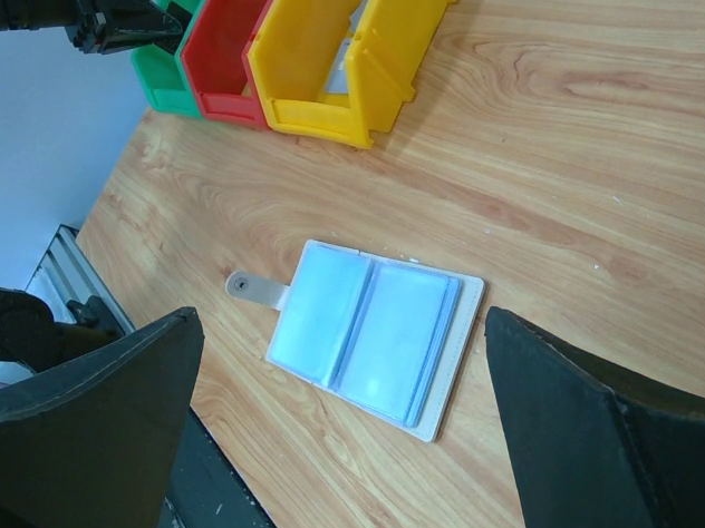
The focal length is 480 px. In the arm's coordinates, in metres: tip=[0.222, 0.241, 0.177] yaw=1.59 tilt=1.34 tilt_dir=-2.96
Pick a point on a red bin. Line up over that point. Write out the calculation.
Red bin: pixel (220, 105)
Going straight down, the gripper lands at: (501, 390)
Gap right in the picture ≈ -0.226 m
Gap up in the picture ≈ 0.294 m
Picture right, in the arm's axes = (cos(yaw), sin(yaw)) = (cos(1.59), sin(1.59)) = (-0.019, 1.000)
Picture up, in the arm's axes = (-sin(yaw), cos(yaw)) = (-1.000, -0.019)
Move = gap right × picture right + gap up × picture up = -0.226 × (-0.019, 1.000) + 0.294 × (-1.000, -0.019) = (-0.290, -0.232) m
New position = tip + move = (0.222, 0.241) + (-0.290, -0.232) = (-0.068, 0.009) m
Distance to move = √((-0.290)² + (-0.232)²) = 0.371 m
Lined up to begin with (within 0.02 m)? 0.371 ≥ 0.02, so no
